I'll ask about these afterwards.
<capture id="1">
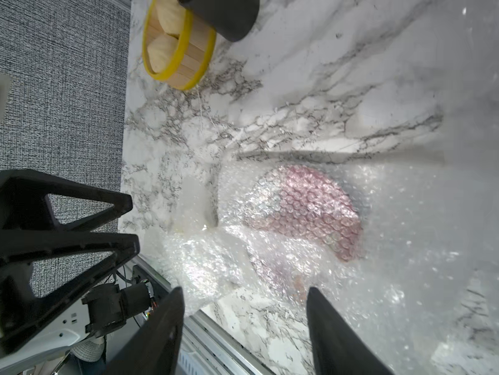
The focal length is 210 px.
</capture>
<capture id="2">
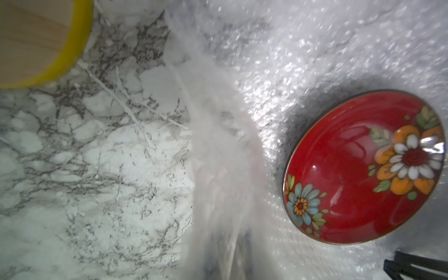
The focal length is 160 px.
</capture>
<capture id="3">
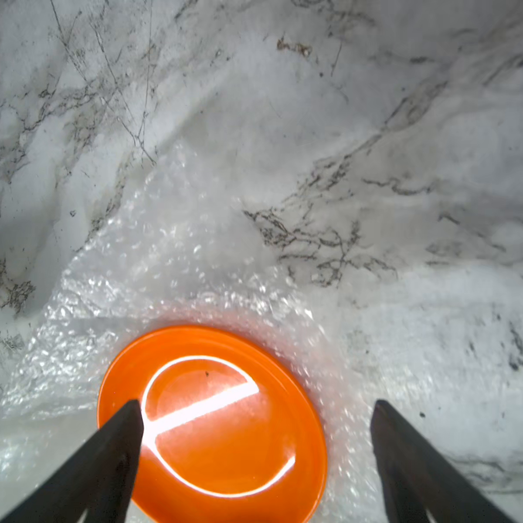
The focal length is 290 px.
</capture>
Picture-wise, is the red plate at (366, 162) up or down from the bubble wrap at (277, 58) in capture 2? down
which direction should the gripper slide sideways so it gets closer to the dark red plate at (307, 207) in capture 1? right
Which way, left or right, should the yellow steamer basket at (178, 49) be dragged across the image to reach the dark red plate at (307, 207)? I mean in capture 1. right
